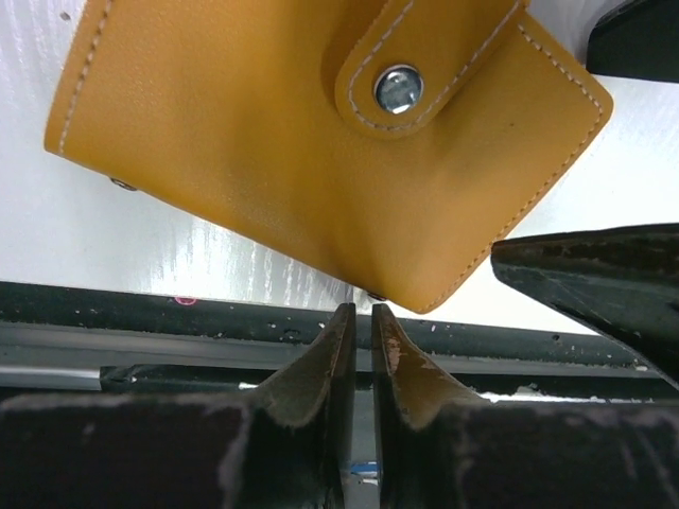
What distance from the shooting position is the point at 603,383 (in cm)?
20.3

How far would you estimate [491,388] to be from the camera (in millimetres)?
194

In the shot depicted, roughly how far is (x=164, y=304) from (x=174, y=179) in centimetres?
6.4

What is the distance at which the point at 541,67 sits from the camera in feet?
0.308

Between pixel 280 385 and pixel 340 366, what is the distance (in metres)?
0.014

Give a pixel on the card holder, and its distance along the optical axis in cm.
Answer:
(315,137), 9.8 cm

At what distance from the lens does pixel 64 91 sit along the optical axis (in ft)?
0.288

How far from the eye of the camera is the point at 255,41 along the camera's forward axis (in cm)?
8.5

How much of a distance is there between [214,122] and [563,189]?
0.097 m

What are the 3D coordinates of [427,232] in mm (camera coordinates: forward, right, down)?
(117, 23, -6)

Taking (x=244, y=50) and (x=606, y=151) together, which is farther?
(x=606, y=151)

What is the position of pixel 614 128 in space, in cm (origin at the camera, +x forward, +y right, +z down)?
(11.7, 7.4, -3.4)

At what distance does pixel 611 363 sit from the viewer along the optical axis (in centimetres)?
20.1

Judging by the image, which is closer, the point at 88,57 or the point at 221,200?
the point at 88,57

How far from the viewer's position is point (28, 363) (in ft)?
0.525

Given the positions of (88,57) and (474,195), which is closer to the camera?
(88,57)

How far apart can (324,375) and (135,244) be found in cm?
7.4

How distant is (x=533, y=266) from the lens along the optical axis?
0.246ft
